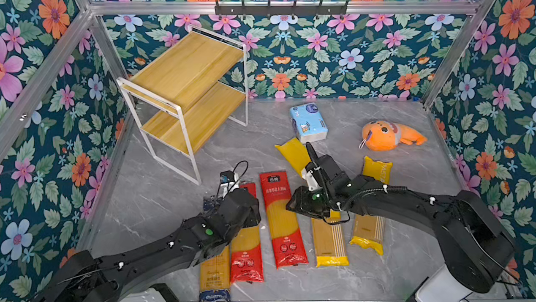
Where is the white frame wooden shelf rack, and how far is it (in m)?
(196, 84), 0.815 m
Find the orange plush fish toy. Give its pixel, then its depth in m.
(379, 135), 1.018 m
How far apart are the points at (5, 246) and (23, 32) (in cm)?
48.8
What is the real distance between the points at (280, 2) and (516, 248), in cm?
81.2
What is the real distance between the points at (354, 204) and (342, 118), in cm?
56.4
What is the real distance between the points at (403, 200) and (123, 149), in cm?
94.0
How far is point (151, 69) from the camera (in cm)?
85.2
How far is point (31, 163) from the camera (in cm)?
75.9
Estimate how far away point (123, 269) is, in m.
0.468
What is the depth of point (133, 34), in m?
1.042
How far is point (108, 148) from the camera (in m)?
1.123
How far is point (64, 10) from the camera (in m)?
0.875
